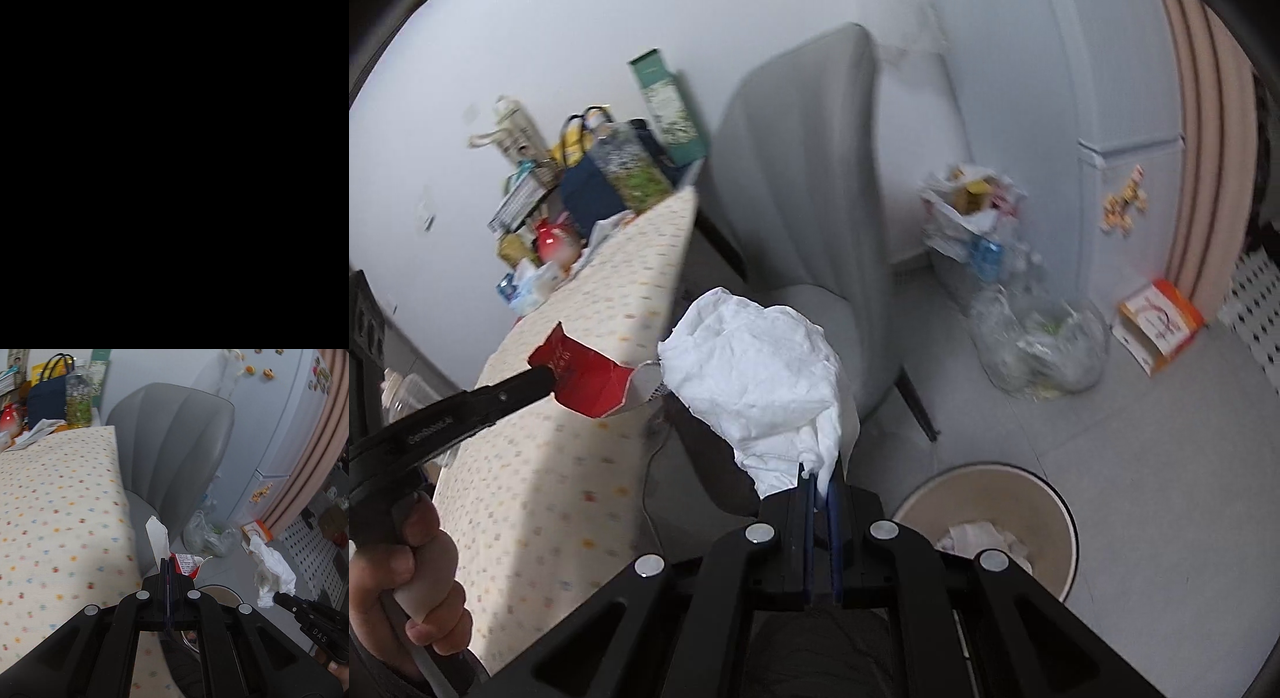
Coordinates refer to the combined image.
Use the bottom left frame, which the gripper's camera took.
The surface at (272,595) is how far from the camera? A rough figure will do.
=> Roughly 171 mm.
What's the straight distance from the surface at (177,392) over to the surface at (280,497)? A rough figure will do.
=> I'd say 1071 mm.
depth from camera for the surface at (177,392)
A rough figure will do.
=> The depth is 443 mm.
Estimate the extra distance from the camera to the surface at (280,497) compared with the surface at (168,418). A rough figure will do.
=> I'd say 609 mm.
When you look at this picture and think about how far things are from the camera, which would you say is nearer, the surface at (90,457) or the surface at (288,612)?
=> The surface at (90,457) is nearer the lens.
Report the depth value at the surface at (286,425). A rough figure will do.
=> 540 mm from the camera.
